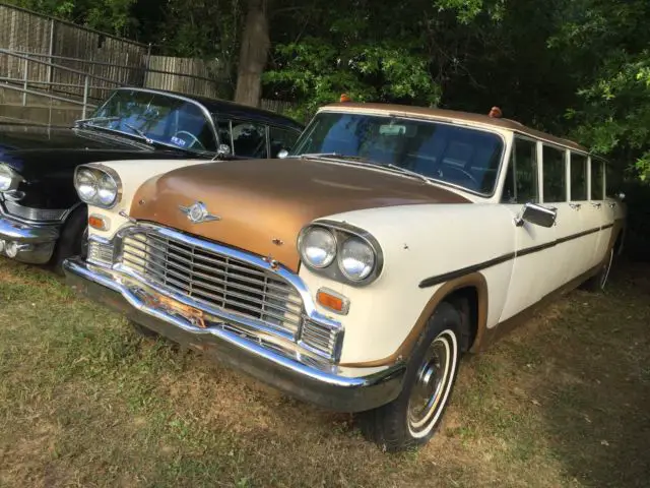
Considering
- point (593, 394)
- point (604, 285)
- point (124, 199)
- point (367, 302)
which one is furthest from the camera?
point (604, 285)

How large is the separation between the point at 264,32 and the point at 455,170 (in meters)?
7.61

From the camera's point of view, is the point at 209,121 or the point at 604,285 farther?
the point at 604,285

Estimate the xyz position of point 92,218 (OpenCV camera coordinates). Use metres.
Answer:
(-1.35, -0.15, 3.54)

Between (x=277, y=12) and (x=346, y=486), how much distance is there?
9605mm

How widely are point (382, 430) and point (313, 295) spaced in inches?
35.4

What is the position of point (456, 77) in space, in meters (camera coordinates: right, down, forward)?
(2.67, -3.37, 12.35)

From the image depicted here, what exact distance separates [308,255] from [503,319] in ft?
5.88

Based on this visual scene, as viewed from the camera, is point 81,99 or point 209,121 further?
point 81,99

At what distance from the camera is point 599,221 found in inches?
232

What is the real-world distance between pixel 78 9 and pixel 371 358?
17.6m

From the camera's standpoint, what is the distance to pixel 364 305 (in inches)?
102

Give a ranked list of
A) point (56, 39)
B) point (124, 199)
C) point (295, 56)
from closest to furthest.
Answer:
point (124, 199) < point (295, 56) < point (56, 39)

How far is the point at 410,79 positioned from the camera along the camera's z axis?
9594mm

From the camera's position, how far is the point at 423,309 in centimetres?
286

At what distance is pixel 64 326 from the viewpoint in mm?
4016

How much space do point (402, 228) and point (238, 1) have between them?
10.5 metres

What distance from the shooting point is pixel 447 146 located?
12.9 feet

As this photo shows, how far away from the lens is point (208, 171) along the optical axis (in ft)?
11.5

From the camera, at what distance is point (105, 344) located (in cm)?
384

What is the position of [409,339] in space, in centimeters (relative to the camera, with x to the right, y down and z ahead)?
(39, 44, 283)

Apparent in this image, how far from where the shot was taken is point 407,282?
2693mm
